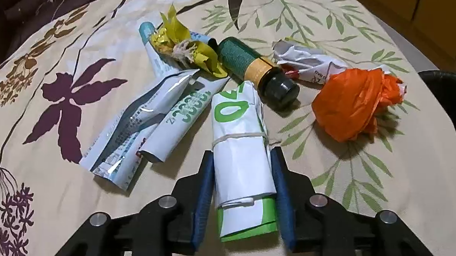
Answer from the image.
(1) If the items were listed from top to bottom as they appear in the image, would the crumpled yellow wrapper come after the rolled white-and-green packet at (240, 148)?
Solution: no
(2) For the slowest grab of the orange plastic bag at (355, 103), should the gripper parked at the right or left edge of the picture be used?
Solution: left
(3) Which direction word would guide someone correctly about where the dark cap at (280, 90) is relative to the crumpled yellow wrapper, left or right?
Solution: right
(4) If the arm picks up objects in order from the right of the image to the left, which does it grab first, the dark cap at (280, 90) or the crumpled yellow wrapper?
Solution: the dark cap
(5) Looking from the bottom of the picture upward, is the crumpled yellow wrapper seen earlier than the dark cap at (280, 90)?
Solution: no
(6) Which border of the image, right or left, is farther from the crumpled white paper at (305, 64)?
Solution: left
